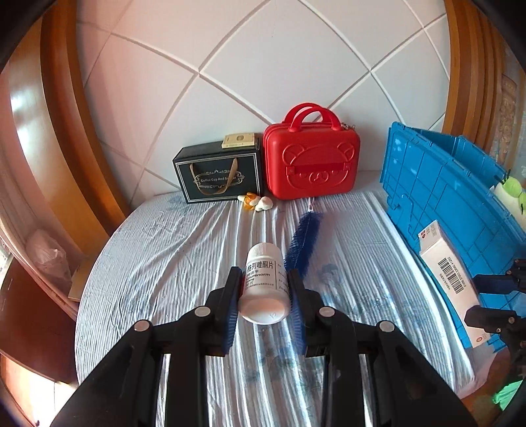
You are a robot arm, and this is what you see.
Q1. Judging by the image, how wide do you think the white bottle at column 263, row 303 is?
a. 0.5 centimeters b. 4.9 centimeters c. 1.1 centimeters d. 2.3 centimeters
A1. d.

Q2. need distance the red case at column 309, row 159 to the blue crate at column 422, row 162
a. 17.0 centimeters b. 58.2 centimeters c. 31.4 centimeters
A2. c.

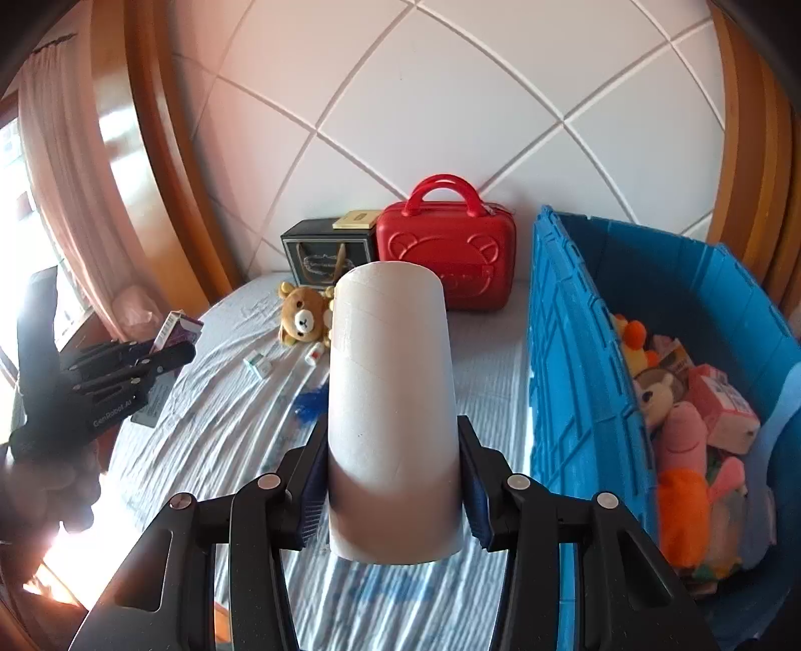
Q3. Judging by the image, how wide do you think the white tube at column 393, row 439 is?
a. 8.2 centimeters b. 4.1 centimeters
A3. b.

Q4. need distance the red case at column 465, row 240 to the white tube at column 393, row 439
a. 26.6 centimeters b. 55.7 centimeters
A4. b.

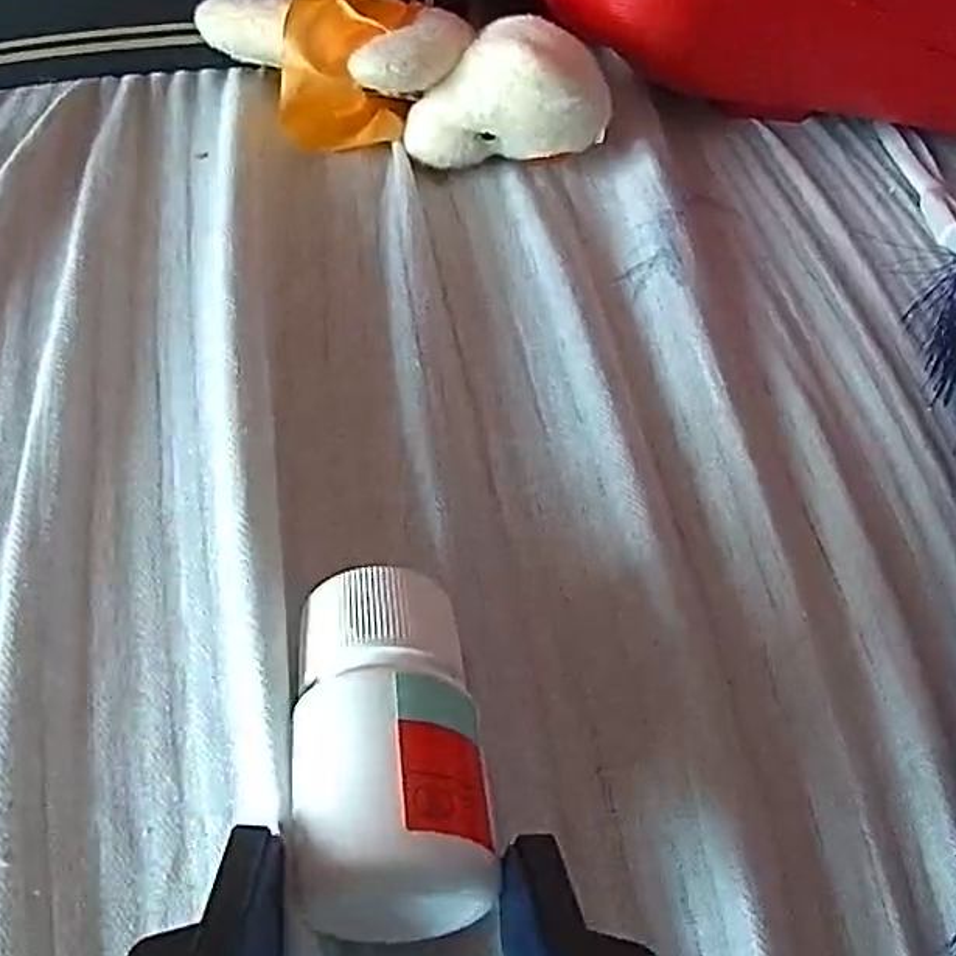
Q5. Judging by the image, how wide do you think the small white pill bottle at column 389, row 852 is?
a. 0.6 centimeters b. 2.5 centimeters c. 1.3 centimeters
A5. b.

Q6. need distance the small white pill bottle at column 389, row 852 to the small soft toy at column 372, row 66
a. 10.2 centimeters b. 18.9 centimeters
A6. b.

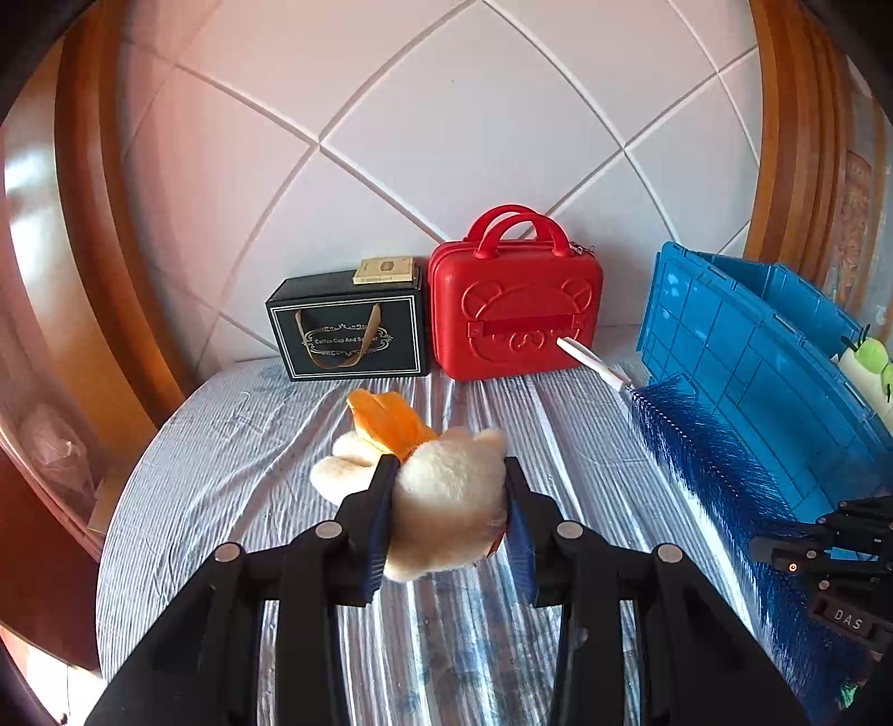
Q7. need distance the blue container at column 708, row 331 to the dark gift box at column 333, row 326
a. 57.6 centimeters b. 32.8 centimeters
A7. a.

